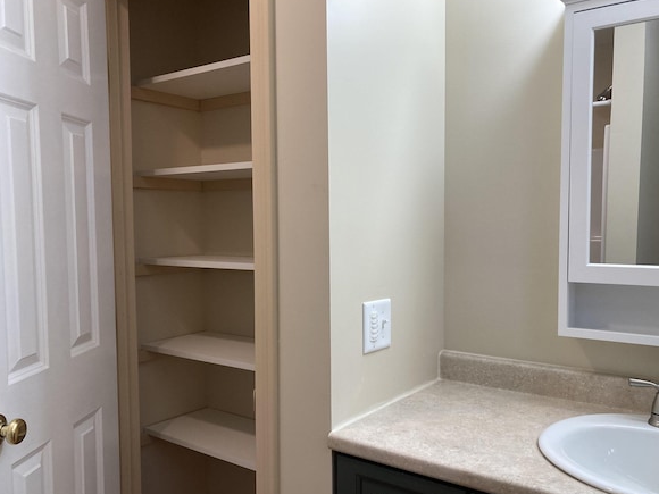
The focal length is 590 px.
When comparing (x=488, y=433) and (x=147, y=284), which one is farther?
(x=147, y=284)

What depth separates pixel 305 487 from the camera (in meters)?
1.44

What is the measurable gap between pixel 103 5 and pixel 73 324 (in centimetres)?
96

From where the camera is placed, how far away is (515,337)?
169cm

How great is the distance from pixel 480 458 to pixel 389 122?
849 millimetres

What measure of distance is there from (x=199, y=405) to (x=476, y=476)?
1.44m

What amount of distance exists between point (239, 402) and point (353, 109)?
129 cm

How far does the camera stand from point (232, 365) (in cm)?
181

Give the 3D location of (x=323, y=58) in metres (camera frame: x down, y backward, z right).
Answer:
(-0.43, -1.35, -0.01)

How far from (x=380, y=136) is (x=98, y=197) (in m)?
0.86

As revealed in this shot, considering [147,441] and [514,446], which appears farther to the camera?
[147,441]

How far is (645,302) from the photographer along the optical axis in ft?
4.66

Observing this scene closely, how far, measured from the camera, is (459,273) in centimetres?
179

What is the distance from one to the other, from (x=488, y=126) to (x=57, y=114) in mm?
1186

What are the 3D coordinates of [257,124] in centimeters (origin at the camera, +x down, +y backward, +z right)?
(-30, -146, -18)

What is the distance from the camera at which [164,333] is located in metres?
2.17

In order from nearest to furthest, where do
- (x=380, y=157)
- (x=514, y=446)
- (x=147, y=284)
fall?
(x=514, y=446) < (x=380, y=157) < (x=147, y=284)

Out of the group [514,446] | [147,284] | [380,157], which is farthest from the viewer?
[147,284]

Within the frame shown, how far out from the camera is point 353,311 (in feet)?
4.73

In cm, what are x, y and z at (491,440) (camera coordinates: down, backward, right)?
(43, -130, 36)

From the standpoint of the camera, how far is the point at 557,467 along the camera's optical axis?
115 cm

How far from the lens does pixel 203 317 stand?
7.63 ft

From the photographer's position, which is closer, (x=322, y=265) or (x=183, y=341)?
(x=322, y=265)
